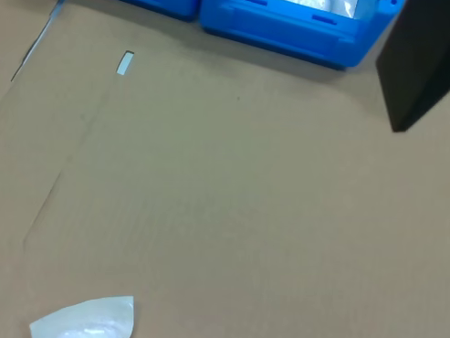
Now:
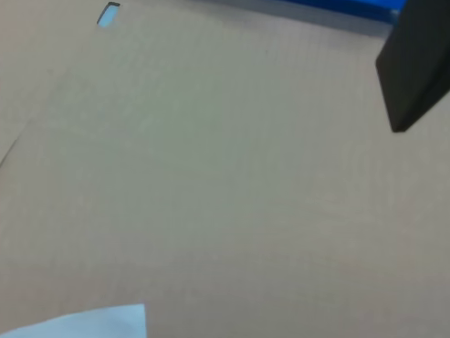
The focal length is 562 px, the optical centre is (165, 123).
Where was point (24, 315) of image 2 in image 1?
[66, 294]
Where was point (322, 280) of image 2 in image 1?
[248, 278]
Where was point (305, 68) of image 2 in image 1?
[265, 113]
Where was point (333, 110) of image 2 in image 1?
[279, 150]
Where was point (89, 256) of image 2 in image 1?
[105, 257]
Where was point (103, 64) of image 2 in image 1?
[119, 109]
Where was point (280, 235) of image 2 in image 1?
[226, 246]
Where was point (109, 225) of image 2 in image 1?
[118, 236]
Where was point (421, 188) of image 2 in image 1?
[328, 214]
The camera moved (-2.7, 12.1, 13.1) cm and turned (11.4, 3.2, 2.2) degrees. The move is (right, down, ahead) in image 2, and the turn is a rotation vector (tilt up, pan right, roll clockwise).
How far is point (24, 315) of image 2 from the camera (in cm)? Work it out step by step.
In image 1: (66, 294)
Lens distortion: small
With the camera's turn undone = (66, 294) rotated by (-11.4, -3.2, -2.2) degrees = (33, 434)
Parallax in y = 434 - 315 = 119 px
Pixels from centre = 434 - 123 = 311 px
Depth = (focal length * move down - pixels from centre * move ahead) / parallax = (562 * 12.1 - 311 * 13.1) / 119 = (6800.2 - 4074.1) / 119 = 2726.1 / 119 = 22.9 cm
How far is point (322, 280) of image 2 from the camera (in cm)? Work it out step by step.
In image 1: (248, 278)
Lens distortion: small
With the camera's turn undone = (248, 278) rotated by (-11.4, -3.2, -2.2) degrees = (230, 402)
Parallax in y = 402 - 280 = 122 px
Pixels from centre = 402 - 123 = 279 px
Depth = (focal length * move down - pixels from centre * move ahead) / parallax = (562 * 12.1 - 279 * 13.1) / 122 = (6800.2 - 3654.9) / 122 = 3145.3 / 122 = 25.8 cm
